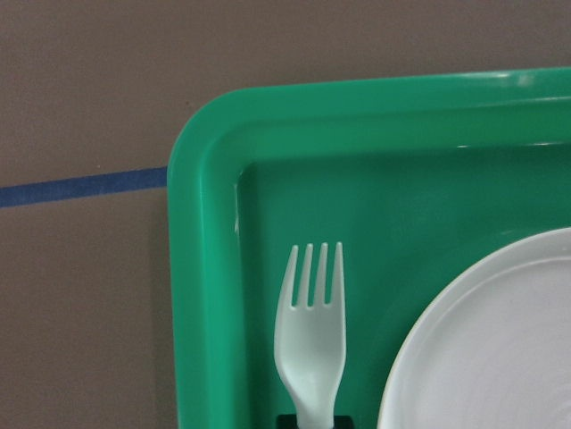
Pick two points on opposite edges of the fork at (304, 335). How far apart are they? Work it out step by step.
Actual size: about 2.8 cm
Edges: (274, 335), (345, 335)
Apparent size = 345 - 274 = 71 px
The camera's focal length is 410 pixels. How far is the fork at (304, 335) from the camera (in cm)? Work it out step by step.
Distance from the camera = focal length * actual size / apparent size = 410 * 2.8 / 71 = 16.2 cm
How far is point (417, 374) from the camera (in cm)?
17.9
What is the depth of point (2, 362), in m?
0.199
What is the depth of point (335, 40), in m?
0.201
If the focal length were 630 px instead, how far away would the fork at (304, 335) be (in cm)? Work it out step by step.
Distance from the camera = focal length * actual size / apparent size = 630 * 2.8 / 71 = 24.8 cm
